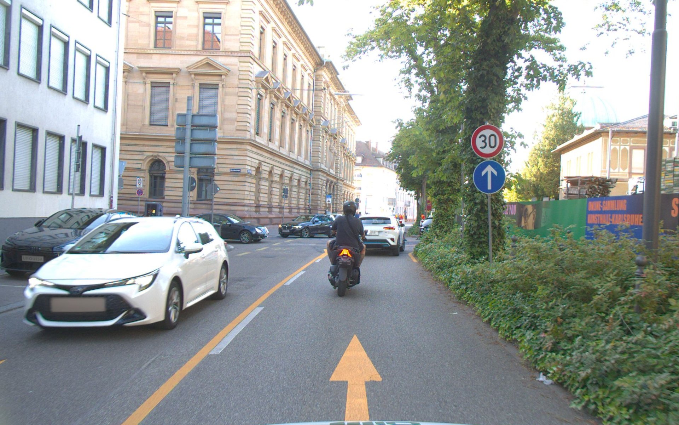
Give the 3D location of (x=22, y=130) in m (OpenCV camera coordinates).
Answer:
(-10.34, -2.39, 18.30)

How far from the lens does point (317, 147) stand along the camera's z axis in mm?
59282

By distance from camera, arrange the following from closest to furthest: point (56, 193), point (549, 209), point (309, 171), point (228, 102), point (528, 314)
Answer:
point (528, 314)
point (549, 209)
point (56, 193)
point (228, 102)
point (309, 171)

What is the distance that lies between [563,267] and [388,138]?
175 ft

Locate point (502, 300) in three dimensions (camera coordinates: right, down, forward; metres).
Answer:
(2.21, 1.22, 8.02)

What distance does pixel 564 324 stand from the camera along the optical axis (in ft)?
19.0

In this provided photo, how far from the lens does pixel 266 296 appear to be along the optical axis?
34.0ft

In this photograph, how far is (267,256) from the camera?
800 inches

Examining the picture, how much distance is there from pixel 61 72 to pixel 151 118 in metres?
17.7

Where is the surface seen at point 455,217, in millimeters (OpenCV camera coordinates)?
(3990, 287, 20680)

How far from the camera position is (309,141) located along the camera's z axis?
191ft

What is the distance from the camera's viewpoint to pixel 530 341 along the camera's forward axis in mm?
6271

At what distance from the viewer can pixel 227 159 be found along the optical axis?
123 feet

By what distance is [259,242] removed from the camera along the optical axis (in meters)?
28.7

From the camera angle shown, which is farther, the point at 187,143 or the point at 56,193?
the point at 187,143

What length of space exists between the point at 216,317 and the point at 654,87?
6477 mm

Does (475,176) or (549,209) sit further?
(549,209)

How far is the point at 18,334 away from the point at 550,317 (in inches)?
251

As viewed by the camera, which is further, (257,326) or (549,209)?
(549,209)

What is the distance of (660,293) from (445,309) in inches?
179

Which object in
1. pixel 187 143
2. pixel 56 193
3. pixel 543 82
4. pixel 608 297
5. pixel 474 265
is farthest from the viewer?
pixel 187 143

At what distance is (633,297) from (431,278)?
27.0 ft

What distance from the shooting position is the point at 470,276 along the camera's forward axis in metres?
9.33
